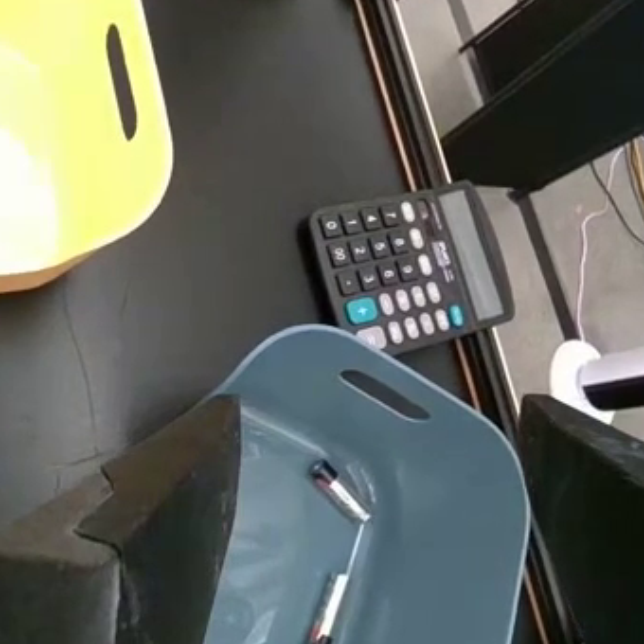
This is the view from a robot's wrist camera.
### Is the gripper more to the left than the blue bin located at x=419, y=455 is? (yes/no)
yes

### How far am I from the silvery Energizer battery located at x=322, y=472, measured at the fingertips? [centimeters] Round it.
Looks like 31 cm.

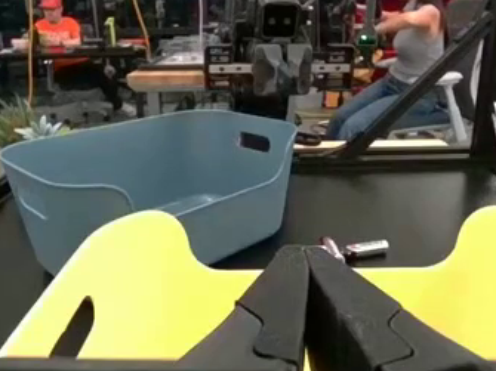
### Is the gripper more to the left than the silvery Energizer battery located at x=360, y=250 is? (yes/no)
yes

